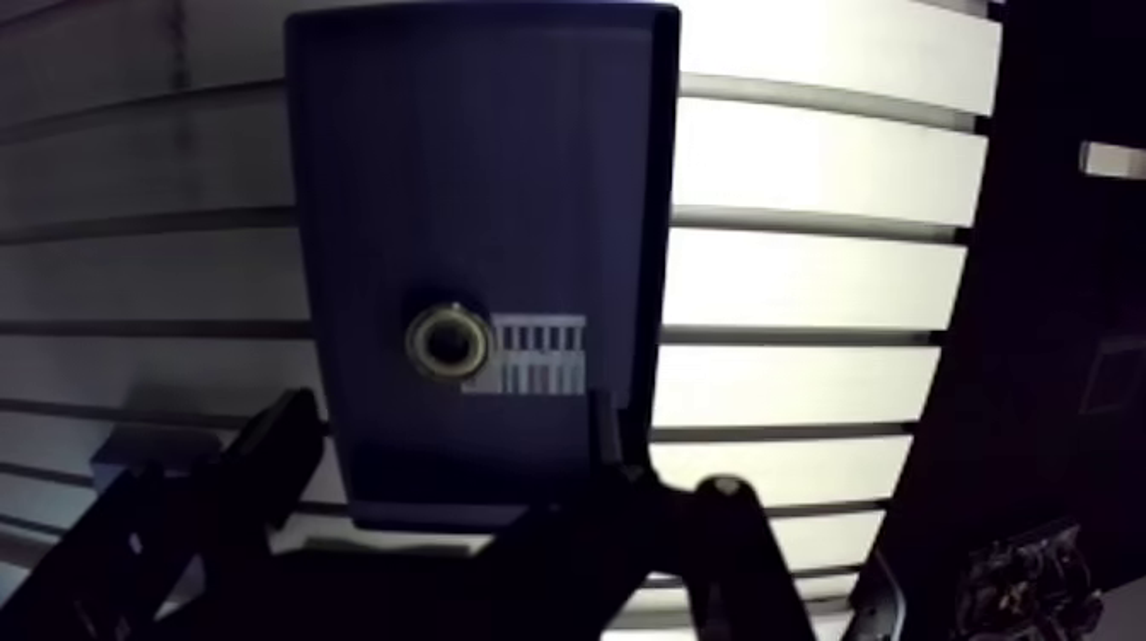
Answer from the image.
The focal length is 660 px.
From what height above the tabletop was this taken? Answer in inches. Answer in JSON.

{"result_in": 9.0}

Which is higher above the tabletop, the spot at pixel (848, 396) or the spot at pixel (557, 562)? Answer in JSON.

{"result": "spot at pixel (557, 562)"}

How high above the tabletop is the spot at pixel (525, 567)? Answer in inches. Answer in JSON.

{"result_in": 6.3}

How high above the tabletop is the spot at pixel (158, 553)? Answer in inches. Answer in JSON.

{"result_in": 5.7}

